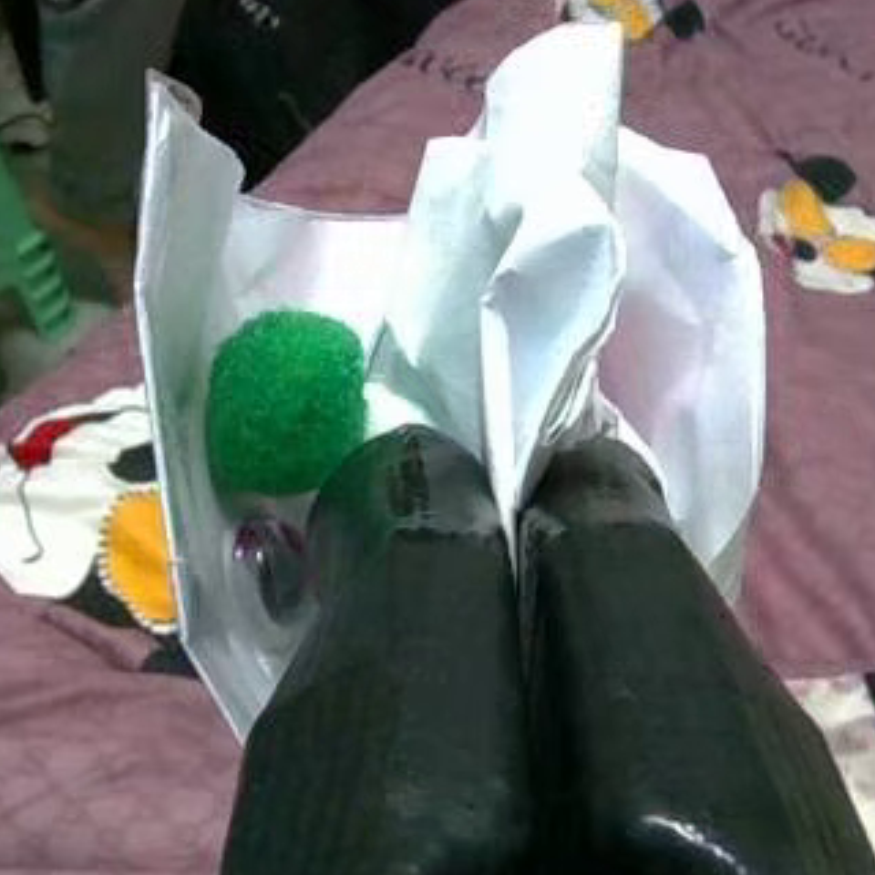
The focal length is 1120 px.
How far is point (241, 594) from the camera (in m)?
0.112
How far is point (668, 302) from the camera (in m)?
0.115
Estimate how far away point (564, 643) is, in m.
0.069
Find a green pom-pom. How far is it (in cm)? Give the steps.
Pixel: (288, 375)
Edges: (287, 310), (287, 493)
Size in pixels = 493 - 310 = 183 px
Physical size ~ 1.8 cm
Distance = focal length * physical size / size in pixels = 1120 * 1.8 / 183 = 11.0 cm
